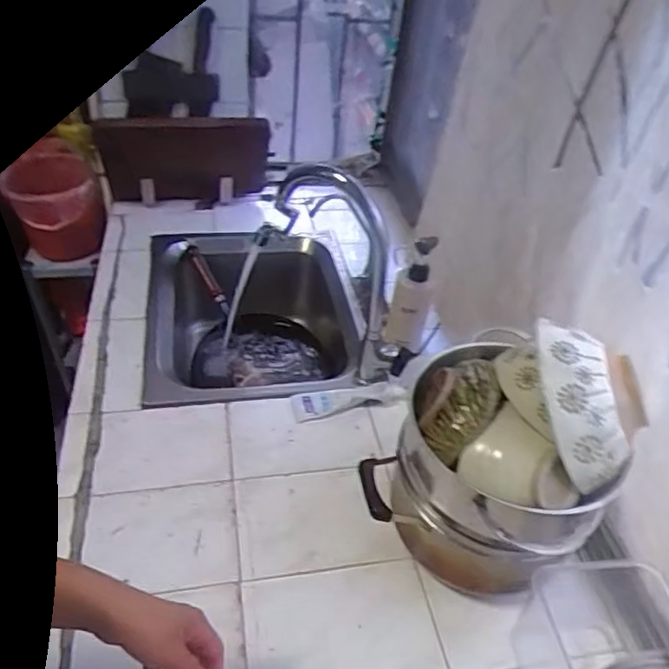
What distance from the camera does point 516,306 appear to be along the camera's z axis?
0.895m

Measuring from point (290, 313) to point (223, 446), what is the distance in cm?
49.0

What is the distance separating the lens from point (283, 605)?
0.705 m

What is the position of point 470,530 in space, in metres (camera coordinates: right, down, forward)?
(0.147, 0.212, 0.644)

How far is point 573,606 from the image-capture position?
71.0 cm

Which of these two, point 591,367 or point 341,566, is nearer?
point 591,367

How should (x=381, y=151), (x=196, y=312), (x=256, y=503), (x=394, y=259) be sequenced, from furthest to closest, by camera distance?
(x=381, y=151)
(x=196, y=312)
(x=394, y=259)
(x=256, y=503)

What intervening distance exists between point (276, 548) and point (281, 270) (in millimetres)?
668

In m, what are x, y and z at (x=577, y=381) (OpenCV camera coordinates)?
(0.235, 0.046, 0.579)

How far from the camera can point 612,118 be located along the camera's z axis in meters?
0.693

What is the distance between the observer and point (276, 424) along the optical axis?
0.905 metres

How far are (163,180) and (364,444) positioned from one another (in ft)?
2.481

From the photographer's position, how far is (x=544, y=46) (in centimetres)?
70.9

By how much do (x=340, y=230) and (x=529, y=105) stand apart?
576mm

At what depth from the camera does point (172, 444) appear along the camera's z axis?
86.0cm

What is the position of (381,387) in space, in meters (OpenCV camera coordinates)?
(0.075, 0.084, 0.943)

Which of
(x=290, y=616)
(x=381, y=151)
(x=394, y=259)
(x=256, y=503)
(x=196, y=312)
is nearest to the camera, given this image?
(x=290, y=616)

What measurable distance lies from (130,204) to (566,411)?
1068 millimetres

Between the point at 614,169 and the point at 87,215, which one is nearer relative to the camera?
the point at 614,169

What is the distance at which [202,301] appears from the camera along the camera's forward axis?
1256mm

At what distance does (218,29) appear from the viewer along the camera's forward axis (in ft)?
3.742

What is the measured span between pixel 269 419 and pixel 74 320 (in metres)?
0.921

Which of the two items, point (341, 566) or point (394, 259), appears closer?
point (341, 566)
